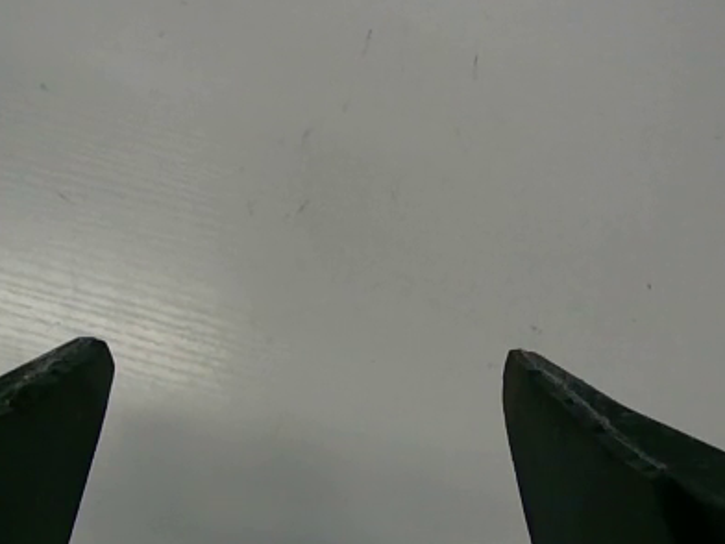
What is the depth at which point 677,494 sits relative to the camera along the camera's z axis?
77 millimetres

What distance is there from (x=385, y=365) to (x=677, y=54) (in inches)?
10.51

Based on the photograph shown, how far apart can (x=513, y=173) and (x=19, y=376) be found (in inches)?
12.91

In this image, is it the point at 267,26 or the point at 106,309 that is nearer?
the point at 106,309

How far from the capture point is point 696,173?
1.441ft

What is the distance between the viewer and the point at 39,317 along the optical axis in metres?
0.328

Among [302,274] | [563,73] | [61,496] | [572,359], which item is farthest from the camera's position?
[563,73]

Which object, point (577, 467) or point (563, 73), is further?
point (563, 73)

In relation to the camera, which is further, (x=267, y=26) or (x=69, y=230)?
(x=267, y=26)

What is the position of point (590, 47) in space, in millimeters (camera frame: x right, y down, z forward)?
(134, -132, 433)

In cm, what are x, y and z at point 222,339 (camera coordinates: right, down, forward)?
(-6.8, 3.3, 34.9)

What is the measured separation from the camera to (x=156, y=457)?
0.332m

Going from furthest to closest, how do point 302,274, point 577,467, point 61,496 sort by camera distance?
1. point 302,274
2. point 61,496
3. point 577,467

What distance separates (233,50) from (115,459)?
211 mm

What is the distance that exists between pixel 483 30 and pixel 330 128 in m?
0.110

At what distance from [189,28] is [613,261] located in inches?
10.33

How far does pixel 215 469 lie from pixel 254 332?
67 mm

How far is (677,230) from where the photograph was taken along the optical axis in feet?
1.408

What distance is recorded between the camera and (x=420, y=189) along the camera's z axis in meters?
0.389

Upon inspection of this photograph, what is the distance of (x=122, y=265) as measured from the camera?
34.2 centimetres

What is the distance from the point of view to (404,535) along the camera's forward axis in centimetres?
35.8

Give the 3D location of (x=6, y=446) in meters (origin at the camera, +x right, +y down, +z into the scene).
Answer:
(-0.052, 0.026, 0.103)

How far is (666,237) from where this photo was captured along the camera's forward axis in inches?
16.78
